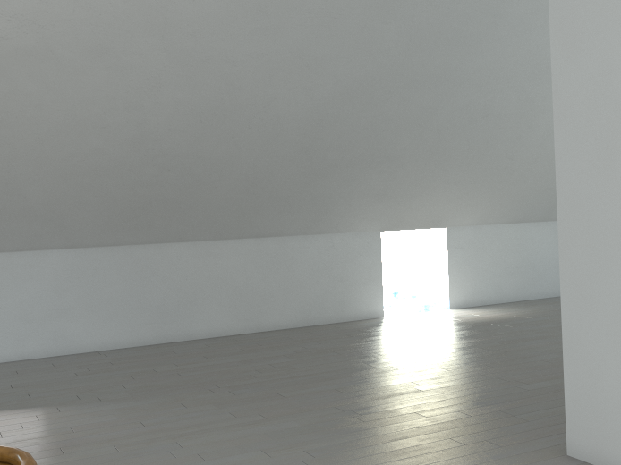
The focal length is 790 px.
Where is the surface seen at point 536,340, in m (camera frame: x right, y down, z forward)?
(1.90, 0.91, 6.63)

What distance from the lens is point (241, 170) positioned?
676cm

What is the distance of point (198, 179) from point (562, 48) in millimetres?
3791

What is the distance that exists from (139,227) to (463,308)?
3757 mm

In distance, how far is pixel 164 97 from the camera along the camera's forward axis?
5.77m

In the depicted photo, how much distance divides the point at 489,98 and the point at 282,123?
75.4 inches

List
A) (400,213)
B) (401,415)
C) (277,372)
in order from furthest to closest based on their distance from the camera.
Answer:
(400,213)
(277,372)
(401,415)

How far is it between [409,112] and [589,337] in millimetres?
3593

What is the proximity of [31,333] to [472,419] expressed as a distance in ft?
13.4

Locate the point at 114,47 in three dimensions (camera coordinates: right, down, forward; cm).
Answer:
(-129, -122, 526)

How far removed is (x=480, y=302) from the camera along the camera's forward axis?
8908mm

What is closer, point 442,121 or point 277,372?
point 277,372

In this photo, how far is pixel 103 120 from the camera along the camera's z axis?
19.0ft

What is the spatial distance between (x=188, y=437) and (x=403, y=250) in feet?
58.4

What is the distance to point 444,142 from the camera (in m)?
7.30

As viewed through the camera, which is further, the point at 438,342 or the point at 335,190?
the point at 335,190

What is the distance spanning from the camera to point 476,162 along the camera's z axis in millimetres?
7750

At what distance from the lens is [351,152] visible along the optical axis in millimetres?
7002

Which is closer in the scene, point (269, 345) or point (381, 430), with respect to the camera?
point (381, 430)

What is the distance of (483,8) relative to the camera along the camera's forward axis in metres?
5.93

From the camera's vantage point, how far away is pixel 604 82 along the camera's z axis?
3.34m

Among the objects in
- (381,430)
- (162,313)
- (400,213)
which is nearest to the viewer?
(381,430)

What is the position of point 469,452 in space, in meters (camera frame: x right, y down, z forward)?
(0.76, 1.05, 3.81)
